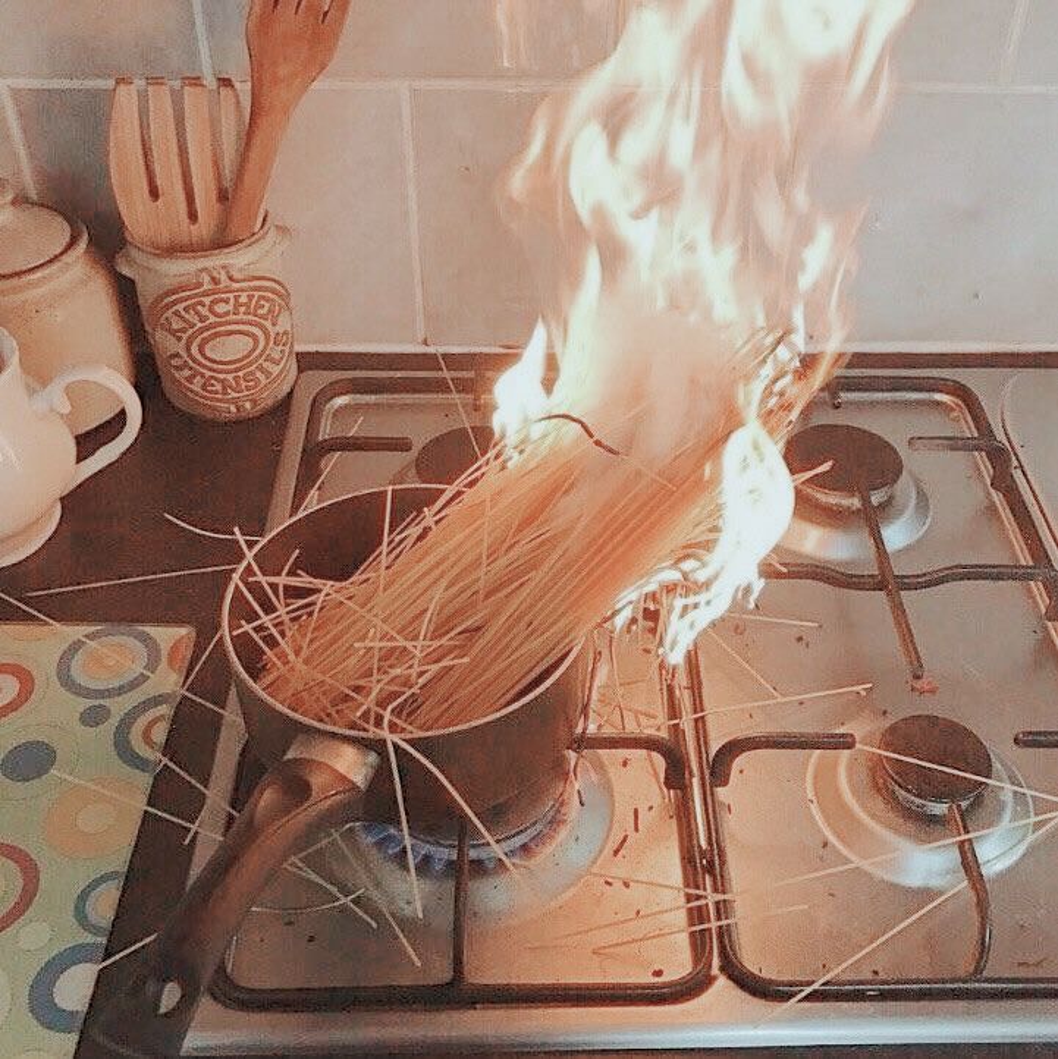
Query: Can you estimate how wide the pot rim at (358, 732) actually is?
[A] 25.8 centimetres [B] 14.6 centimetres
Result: [B]
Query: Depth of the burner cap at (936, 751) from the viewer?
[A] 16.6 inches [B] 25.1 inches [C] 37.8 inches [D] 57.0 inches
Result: [C]
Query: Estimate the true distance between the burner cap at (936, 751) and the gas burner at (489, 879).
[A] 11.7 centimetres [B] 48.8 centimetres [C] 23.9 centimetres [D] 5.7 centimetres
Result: [C]
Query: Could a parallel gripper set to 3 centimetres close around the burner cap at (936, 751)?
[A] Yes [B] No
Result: [B]
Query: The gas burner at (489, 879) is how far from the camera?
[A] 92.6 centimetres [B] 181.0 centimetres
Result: [A]
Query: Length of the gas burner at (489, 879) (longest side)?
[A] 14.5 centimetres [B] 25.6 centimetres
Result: [A]
